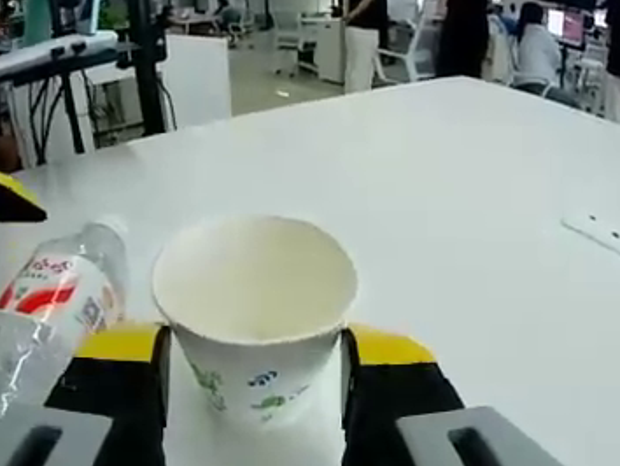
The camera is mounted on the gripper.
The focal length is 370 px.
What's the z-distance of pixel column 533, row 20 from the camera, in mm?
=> 2137 mm
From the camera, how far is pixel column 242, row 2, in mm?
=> 4622 mm
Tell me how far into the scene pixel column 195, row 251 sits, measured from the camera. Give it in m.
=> 0.14 m
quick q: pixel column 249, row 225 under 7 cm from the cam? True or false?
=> False
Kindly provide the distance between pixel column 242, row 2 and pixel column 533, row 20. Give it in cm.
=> 414 cm
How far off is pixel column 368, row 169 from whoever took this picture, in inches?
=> 15 in
